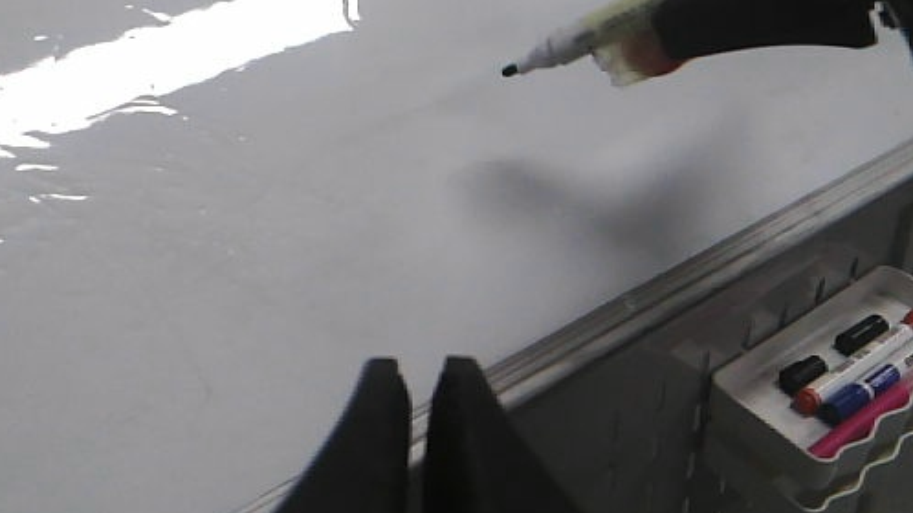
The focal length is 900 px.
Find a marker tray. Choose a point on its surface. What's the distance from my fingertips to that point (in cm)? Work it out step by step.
Where the fingertips would meet: pixel (416, 423), depth ≈ 11.6 cm
Marker tray: pixel (758, 442), depth ≈ 55.7 cm
Ahead = object depth - fingertip depth = 55.7 - 11.6 = 44.1 cm
Right of the fingertips ≈ 20.7 cm
Down from the fingertips ≈ 13.5 cm
Total distance = √(ahead² + right² + down²) = √(44.1² + 20.7² + 13.5²) = 50.6 cm
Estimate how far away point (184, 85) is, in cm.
37.7
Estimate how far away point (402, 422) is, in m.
0.094
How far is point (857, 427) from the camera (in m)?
0.552
